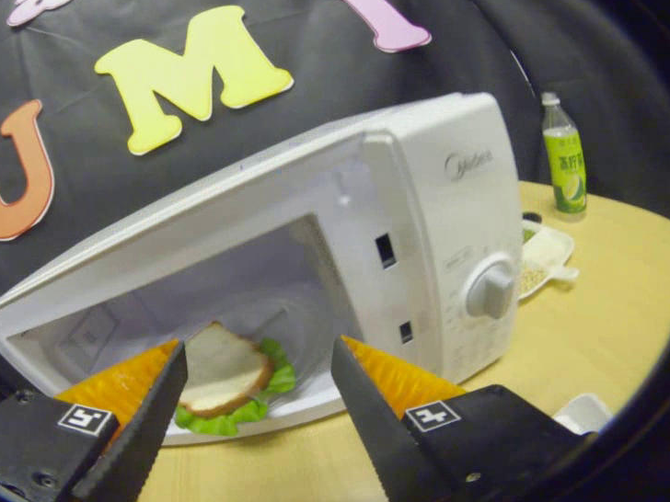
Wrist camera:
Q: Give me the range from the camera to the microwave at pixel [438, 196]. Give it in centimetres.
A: Approximately 13.5 centimetres
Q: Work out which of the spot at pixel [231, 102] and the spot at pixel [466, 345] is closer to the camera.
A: The spot at pixel [466, 345]
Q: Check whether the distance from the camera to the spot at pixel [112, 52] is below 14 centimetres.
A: No
